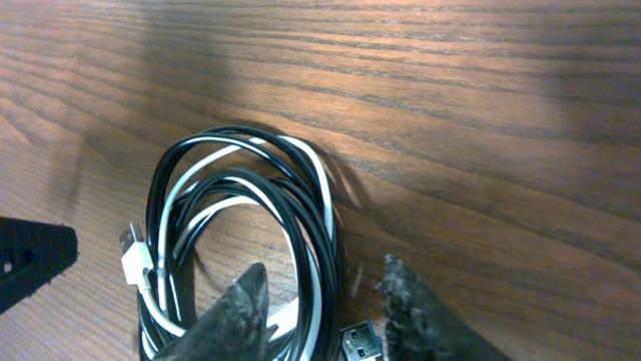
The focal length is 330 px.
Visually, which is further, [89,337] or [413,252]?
[89,337]

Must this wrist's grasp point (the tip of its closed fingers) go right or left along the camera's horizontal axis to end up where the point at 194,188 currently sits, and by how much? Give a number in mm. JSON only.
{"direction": "left", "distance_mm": 56}

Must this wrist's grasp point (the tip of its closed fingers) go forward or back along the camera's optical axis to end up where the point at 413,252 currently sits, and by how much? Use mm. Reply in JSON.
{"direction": "forward", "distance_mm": 32}

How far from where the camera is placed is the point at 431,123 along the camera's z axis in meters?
0.136

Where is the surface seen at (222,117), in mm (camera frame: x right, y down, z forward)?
(-51, -33, 175)

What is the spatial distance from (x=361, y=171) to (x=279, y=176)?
0.038m

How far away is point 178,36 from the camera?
202mm

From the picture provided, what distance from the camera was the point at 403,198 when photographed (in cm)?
13.3

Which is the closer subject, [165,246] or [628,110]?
[628,110]

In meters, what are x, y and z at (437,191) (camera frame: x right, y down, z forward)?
(0.048, 0.005, 0.129)

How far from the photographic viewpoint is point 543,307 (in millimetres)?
109

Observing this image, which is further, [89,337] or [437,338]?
[89,337]

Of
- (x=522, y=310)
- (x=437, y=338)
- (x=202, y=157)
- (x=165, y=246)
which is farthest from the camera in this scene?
(x=202, y=157)

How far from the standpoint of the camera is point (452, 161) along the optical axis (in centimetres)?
13.0

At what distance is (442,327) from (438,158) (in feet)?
0.269

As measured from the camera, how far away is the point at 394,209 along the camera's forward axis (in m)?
0.133

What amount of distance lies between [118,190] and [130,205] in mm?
15

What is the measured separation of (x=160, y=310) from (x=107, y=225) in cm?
7.4

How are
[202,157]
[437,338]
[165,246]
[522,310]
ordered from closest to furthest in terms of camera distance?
[437,338] < [522,310] < [165,246] < [202,157]

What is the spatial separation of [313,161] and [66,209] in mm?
170

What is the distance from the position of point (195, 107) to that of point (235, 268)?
0.305ft

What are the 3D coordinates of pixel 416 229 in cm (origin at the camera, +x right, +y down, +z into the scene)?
(3.9, 2.0, 12.9)

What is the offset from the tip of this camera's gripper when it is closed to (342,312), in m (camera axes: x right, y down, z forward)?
(0.010, 0.019, 0.037)

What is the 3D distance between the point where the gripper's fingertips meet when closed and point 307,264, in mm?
13

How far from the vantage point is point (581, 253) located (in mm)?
109

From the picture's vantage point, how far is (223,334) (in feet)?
0.223

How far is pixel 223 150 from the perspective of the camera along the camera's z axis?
16.1 centimetres
